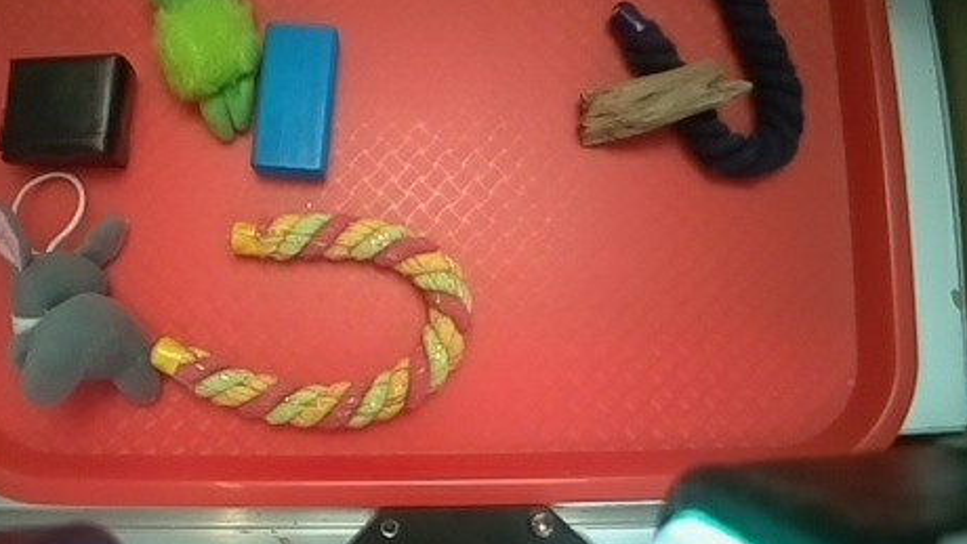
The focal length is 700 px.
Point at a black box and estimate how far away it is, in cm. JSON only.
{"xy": [64, 108], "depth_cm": 26.1}
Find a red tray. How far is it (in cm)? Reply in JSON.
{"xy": [404, 473], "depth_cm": 26.2}
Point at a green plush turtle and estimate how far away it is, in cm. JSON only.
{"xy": [200, 32], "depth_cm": 25.5}
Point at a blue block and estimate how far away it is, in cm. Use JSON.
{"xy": [293, 99], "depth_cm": 26.7}
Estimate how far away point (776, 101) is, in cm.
28.2
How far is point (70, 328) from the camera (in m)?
0.24
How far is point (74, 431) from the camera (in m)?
0.27
